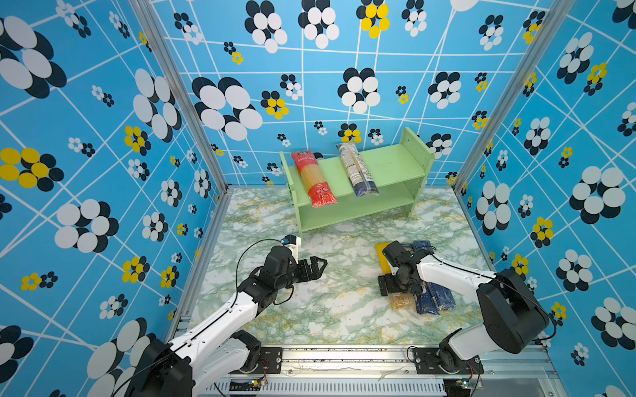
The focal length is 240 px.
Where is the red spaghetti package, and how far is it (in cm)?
(321, 193), 76.8 cm
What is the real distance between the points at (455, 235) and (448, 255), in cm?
11.7
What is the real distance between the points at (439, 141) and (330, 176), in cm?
54.2
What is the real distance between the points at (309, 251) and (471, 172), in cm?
83.5
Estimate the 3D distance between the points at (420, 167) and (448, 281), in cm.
48.5
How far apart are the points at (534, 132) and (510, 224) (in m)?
0.333
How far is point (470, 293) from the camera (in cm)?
50.5
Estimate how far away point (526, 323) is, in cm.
44.3
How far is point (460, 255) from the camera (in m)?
0.982
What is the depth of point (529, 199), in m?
0.835
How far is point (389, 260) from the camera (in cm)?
76.7
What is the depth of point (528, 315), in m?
0.451
